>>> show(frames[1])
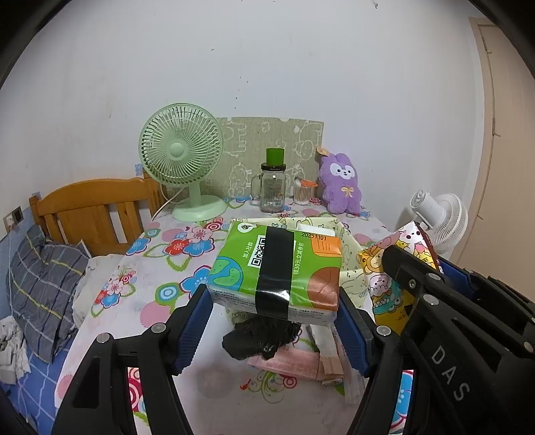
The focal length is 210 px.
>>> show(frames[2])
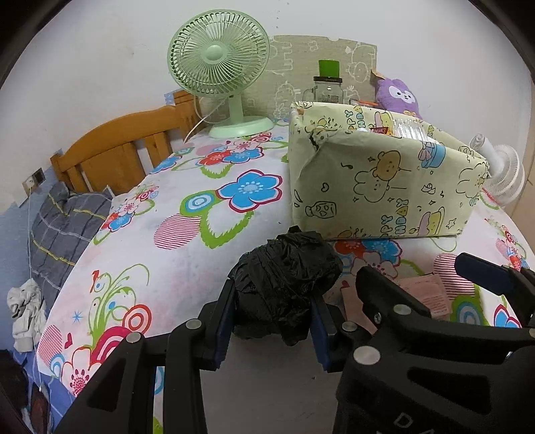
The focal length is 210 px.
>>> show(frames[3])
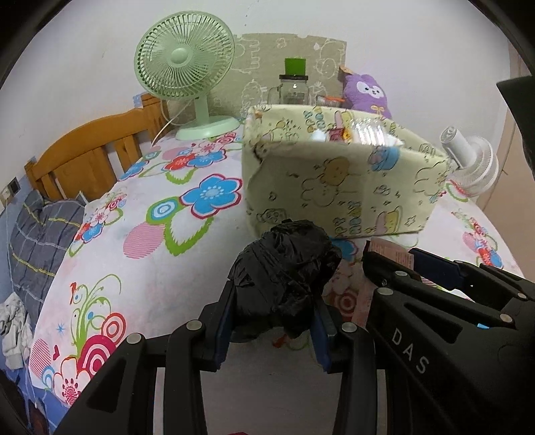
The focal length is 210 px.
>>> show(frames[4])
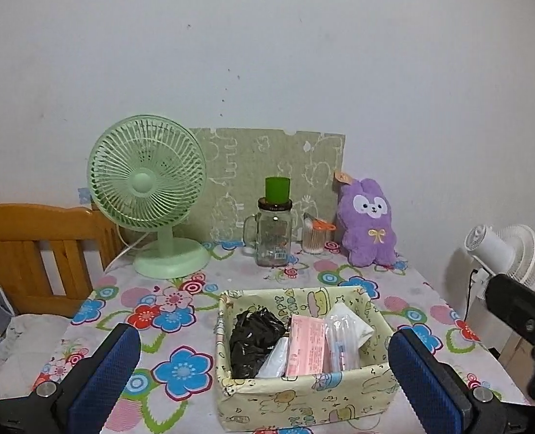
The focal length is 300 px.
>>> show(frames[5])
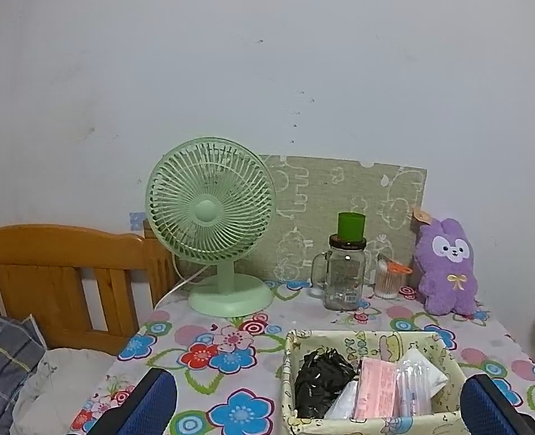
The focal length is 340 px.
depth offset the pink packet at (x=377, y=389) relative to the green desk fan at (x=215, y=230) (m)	-0.241
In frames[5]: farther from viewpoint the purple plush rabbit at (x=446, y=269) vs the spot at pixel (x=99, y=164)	spot at pixel (x=99, y=164)
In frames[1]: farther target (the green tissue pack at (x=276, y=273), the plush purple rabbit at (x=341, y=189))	plush purple rabbit
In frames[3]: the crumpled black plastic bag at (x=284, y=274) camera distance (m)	0.096
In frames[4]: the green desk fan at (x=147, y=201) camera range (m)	0.479
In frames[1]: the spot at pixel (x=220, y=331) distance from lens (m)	0.264
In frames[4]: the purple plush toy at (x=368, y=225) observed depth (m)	0.655
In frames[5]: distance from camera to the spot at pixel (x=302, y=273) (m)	0.786
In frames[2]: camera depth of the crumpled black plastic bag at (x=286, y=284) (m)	0.098
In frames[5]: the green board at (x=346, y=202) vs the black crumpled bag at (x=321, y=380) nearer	black crumpled bag
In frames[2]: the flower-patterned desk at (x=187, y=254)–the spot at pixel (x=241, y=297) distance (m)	0.099
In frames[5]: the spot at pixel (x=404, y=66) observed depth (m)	0.661
